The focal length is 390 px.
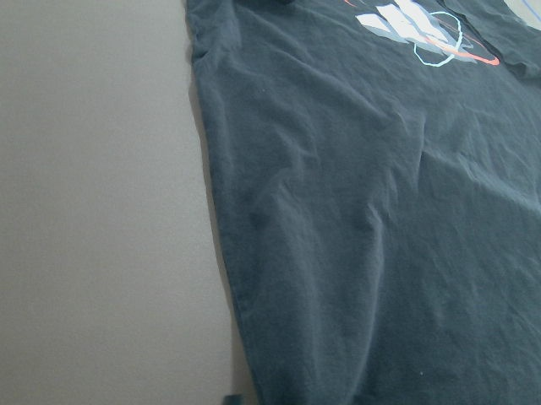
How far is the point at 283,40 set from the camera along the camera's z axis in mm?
347

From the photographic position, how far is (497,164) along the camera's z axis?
368 millimetres

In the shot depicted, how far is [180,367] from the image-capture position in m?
0.18

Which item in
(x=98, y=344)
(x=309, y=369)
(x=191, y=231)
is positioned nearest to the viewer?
(x=98, y=344)

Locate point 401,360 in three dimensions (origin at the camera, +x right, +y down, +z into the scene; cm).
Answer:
(7.2, 8.7, 21.9)

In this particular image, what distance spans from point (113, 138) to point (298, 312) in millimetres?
147

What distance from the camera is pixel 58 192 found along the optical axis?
0.20 metres

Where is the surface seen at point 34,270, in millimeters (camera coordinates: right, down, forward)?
(-108, 30, 180)

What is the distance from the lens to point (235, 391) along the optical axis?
0.18 metres

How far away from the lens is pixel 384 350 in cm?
21.9

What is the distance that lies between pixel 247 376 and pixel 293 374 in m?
0.02

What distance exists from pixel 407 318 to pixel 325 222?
75 millimetres

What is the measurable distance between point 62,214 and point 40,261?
2.7 cm

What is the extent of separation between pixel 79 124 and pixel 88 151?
0.068 ft

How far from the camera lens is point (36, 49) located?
249 mm

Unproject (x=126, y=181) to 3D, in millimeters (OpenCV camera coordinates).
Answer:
(-81, -13, 221)

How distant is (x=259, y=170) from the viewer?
257 millimetres

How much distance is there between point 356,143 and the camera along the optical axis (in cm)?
30.6

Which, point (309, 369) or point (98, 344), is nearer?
point (98, 344)

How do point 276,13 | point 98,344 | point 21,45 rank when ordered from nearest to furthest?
point 98,344 → point 21,45 → point 276,13

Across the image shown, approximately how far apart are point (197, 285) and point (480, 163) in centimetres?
28.7

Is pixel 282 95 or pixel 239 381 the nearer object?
pixel 239 381

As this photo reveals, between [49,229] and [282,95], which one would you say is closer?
[49,229]
